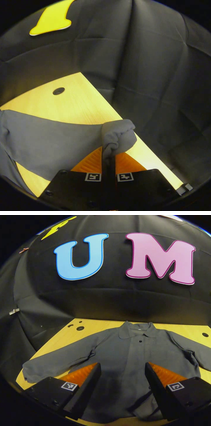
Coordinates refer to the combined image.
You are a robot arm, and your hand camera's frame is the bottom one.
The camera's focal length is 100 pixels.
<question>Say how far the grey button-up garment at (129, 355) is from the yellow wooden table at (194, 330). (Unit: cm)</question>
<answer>Approximately 45.8 cm.</answer>
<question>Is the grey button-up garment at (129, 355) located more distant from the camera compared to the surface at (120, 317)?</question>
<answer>no</answer>
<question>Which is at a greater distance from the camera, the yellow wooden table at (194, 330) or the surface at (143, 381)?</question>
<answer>I'd go with the yellow wooden table at (194, 330).</answer>
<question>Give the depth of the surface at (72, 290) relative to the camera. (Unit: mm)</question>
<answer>The surface at (72, 290) sits about 534 mm away.</answer>
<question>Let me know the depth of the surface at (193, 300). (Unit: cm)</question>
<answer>I'd say 32.9 cm.</answer>
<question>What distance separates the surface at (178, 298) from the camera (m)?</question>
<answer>Somewhere near 0.367 m.</answer>
